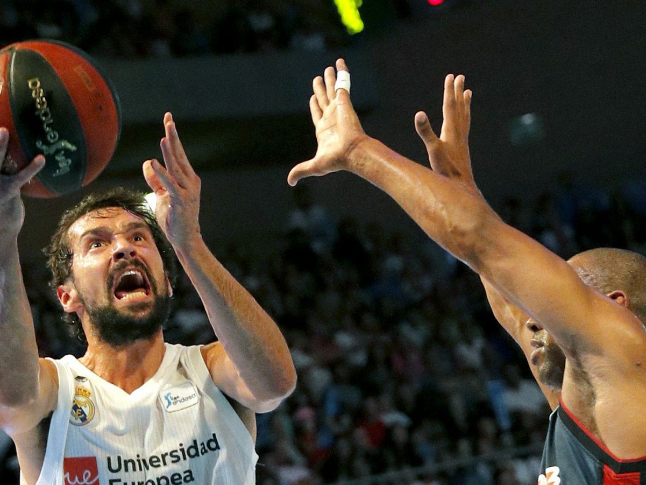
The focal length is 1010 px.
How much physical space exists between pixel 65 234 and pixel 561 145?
10.9 m

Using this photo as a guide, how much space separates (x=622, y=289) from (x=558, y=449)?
1.68ft

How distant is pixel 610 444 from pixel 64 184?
6.35ft

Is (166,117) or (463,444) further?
(463,444)

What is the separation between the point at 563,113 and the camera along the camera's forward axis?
1394cm

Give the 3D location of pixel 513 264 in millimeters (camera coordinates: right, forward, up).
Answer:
(507, 2683, -57)

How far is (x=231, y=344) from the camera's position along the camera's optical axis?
3.47 meters

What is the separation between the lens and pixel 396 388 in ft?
31.1

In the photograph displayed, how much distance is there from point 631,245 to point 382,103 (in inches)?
146

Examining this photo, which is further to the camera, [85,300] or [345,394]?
[345,394]

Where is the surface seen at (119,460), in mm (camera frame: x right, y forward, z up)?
(-706, 3493, -755)

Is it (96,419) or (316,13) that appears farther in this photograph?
(316,13)

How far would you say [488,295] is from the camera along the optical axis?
3859mm

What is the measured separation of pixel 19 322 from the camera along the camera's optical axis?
325 centimetres

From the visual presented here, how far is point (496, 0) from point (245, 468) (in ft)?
37.9

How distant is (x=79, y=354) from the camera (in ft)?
29.6

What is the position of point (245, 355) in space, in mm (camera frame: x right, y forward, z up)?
(-268, 3467, -388)

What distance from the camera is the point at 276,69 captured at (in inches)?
478

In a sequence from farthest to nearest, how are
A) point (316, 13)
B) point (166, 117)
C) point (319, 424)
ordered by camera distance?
point (316, 13), point (319, 424), point (166, 117)

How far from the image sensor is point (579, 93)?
13.9 metres

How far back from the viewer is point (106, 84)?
11.6 feet

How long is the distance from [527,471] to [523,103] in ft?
21.3

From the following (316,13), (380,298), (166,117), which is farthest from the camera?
(316,13)
